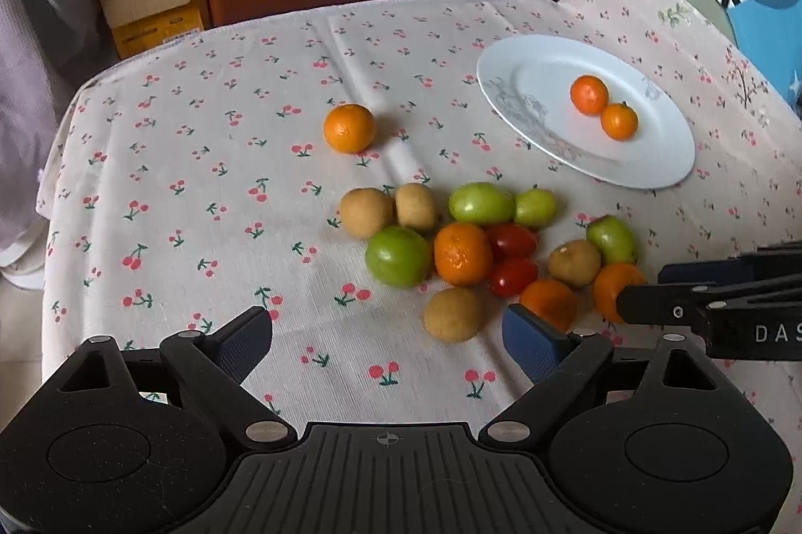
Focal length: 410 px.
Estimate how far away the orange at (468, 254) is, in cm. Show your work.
Physical size ≈ 2.9 cm
Edges: (434, 254), (491, 254)
Size in the image = 491 - 434 = 57 px
Distance from the camera = focal length * physical size / size in the image = 410 * 2.9 / 57 = 20.9 cm
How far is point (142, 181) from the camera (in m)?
0.241
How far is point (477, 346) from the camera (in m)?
0.190
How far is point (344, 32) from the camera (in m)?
0.364
